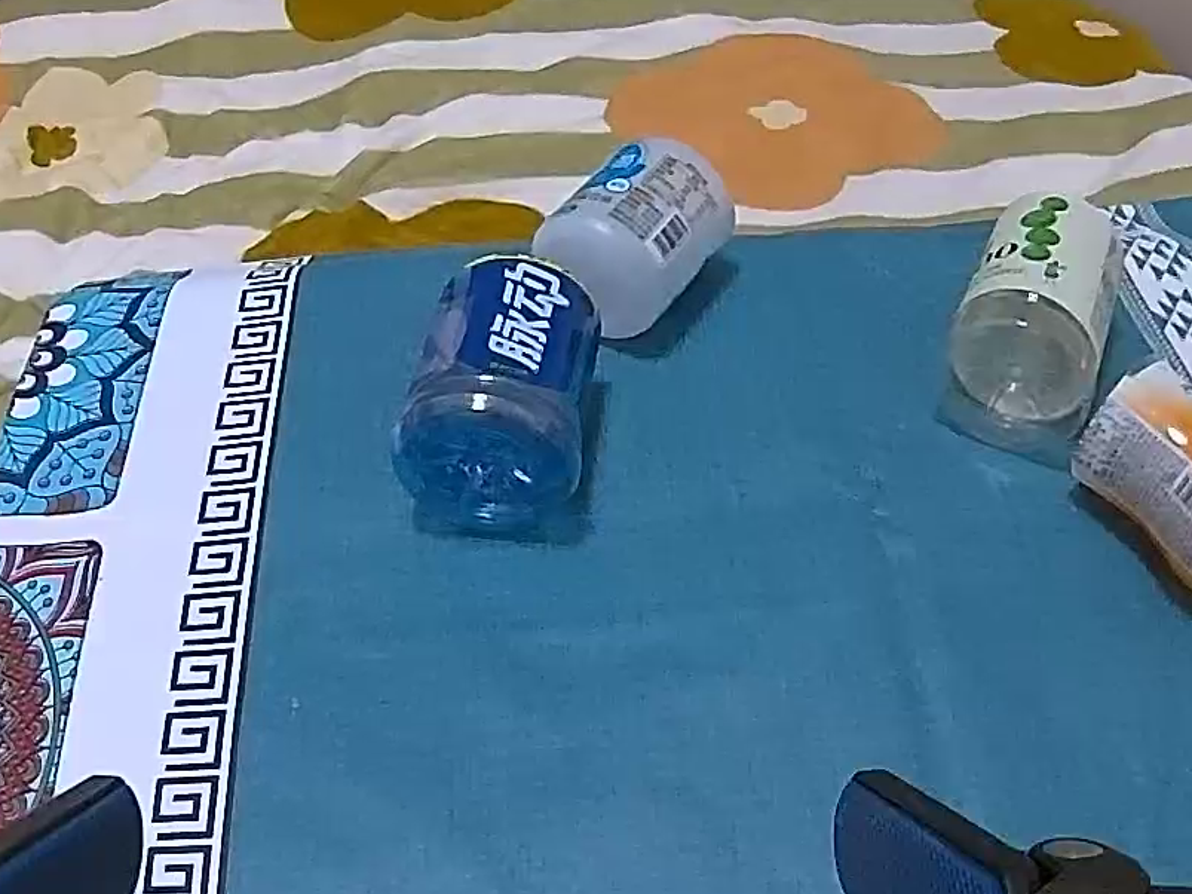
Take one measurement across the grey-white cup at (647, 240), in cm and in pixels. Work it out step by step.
Actual span ≈ 6.0 cm
Endpoints: (588, 177), (690, 285)
Apparent span = √((690 − 588)² + (285 − 177)²) = 149 px
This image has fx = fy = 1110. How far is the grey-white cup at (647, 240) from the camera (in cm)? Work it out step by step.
Depth = focal length × actual span / apparent span = 1110 × 6.0 / 149 = 44.7 cm
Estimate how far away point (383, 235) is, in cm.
84.0
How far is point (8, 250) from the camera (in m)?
0.872
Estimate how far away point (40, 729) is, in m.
0.363
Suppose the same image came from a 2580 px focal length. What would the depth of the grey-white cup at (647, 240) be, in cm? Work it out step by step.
Depth = focal length × actual span / apparent span = 2580 × 6.0 / 149 = 103.9 cm
